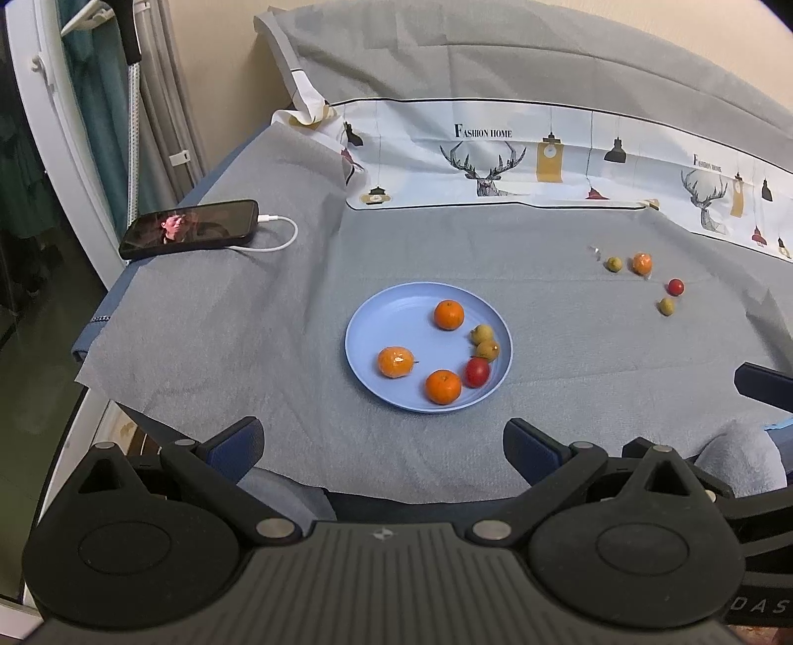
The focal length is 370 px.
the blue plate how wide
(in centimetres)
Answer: 19.8 centimeters.
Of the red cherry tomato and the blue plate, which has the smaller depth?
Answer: The red cherry tomato.
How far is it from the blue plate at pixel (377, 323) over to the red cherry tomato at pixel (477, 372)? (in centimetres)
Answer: 14.5 centimeters.
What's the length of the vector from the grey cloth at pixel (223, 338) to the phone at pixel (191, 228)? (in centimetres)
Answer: 14.2 centimeters.
